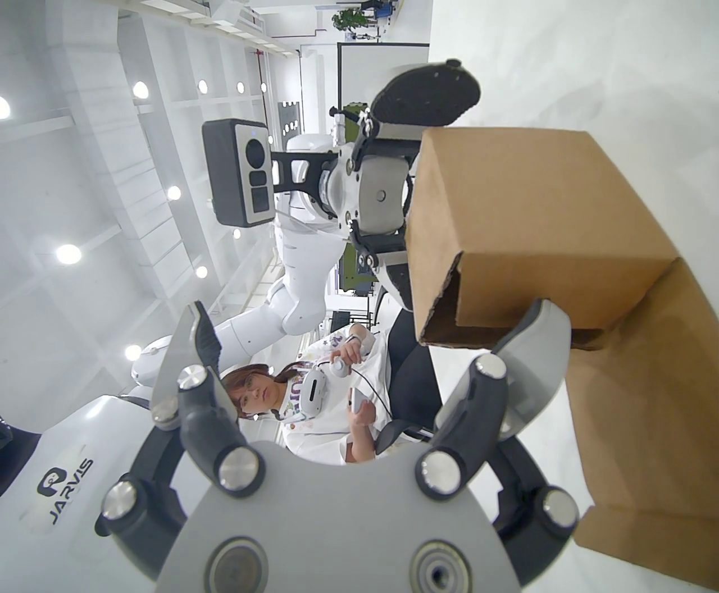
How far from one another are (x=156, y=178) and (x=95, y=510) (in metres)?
5.441

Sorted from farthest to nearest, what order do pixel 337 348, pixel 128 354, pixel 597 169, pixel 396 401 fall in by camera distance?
pixel 128 354
pixel 337 348
pixel 396 401
pixel 597 169

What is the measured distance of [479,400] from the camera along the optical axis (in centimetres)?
6.8

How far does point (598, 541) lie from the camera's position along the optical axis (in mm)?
100

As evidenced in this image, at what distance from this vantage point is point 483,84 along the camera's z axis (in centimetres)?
22.7

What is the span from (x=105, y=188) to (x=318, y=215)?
5163 millimetres

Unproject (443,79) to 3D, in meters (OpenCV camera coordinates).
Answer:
(0.044, -0.100, 0.127)

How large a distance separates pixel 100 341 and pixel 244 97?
552.0 centimetres

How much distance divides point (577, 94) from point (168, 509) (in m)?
0.233

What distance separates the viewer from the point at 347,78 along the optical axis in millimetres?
1316

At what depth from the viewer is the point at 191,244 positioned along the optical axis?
505.1 centimetres

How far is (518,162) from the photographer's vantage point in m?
0.110

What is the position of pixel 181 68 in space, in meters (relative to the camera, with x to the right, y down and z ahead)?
(-2.951, -3.621, 4.229)

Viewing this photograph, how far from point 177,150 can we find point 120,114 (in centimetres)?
88.0

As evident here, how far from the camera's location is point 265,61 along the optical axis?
5.831m

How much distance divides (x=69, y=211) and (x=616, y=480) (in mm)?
5080

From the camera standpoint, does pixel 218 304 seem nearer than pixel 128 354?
No

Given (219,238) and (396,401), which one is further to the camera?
(219,238)

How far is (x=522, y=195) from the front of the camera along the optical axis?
0.099 metres

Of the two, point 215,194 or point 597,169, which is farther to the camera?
point 215,194

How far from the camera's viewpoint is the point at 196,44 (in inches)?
171.08

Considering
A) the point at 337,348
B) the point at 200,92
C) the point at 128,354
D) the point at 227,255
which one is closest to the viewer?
the point at 337,348

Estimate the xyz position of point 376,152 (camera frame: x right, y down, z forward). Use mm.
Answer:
(14, -85, 174)
